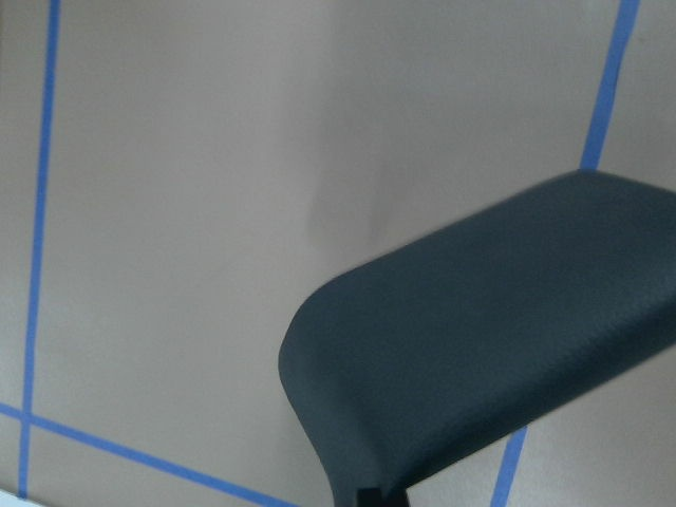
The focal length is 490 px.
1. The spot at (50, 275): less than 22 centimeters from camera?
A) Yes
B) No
B
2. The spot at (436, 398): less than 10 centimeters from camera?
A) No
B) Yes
A
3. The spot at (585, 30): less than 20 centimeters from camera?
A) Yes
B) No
B
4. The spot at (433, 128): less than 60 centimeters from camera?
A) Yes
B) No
A
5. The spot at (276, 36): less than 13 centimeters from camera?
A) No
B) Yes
A
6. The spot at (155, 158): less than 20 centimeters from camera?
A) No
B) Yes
A
